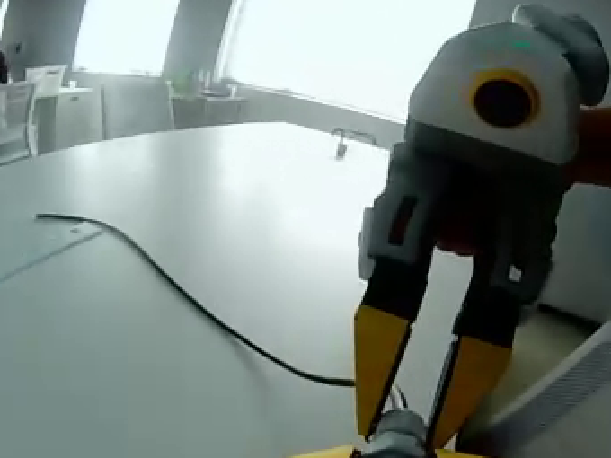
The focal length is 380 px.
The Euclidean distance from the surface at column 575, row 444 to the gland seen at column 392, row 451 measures twenty-four centimetres.
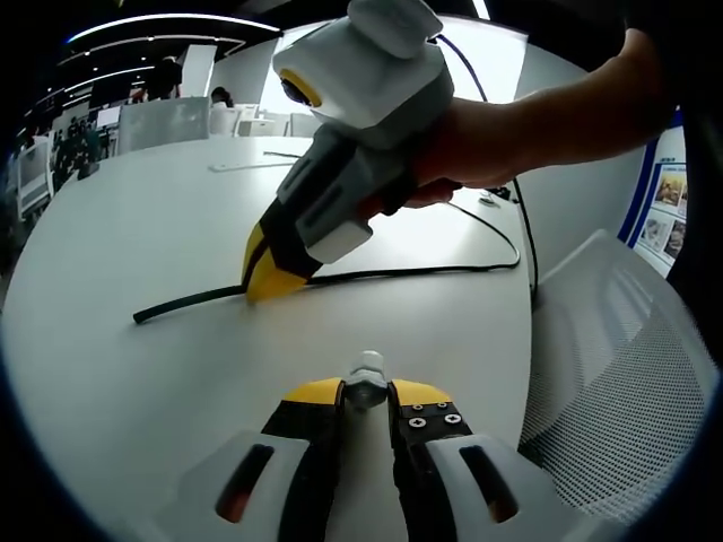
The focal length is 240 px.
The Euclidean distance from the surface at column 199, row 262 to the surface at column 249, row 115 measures three hundred sixty-six centimetres.
